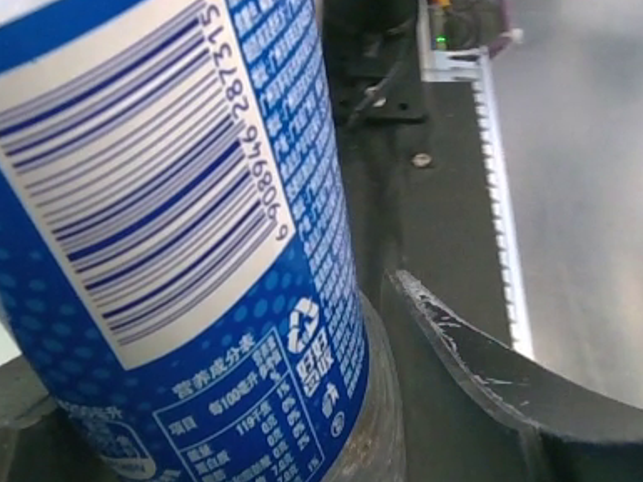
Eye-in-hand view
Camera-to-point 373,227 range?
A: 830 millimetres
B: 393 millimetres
B

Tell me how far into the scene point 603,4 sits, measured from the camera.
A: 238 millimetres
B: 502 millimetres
B

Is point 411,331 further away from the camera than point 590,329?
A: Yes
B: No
B

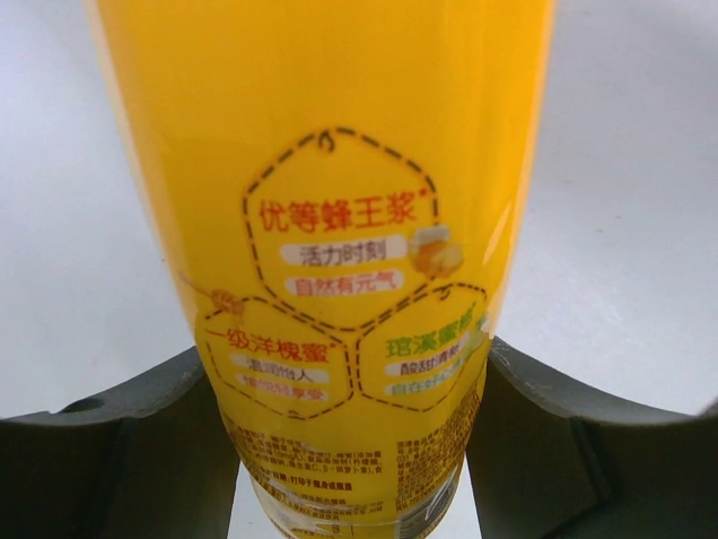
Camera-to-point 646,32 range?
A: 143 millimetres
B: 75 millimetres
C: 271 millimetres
C

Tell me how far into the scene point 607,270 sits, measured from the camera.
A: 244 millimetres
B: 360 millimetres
A

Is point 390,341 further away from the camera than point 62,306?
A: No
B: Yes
A

